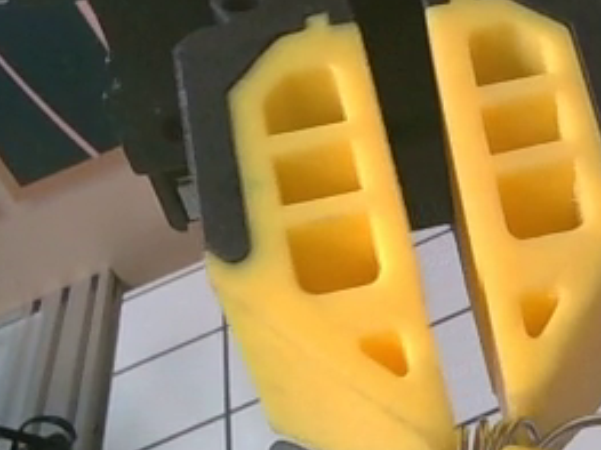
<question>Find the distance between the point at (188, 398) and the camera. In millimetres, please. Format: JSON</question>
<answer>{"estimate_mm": 702}</answer>
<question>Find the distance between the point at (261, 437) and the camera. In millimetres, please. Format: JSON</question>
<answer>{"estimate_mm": 636}</answer>
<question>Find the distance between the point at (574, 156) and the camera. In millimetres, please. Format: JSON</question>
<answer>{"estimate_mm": 113}</answer>
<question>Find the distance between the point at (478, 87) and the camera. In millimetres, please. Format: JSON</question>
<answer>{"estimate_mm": 121}</answer>
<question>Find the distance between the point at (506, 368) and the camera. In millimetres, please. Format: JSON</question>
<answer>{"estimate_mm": 103}</answer>
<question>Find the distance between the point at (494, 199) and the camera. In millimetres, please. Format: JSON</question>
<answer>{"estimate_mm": 112}</answer>
